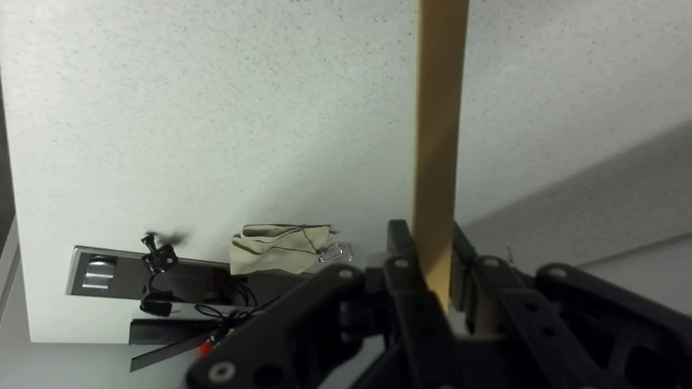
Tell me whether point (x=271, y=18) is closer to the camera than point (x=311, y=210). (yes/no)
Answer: Yes.
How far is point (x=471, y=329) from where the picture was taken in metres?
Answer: 0.128
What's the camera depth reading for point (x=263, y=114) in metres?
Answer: 0.376
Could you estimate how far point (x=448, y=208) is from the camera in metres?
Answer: 0.134
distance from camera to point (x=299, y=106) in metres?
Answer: 0.370
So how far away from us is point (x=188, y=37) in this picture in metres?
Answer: 0.295
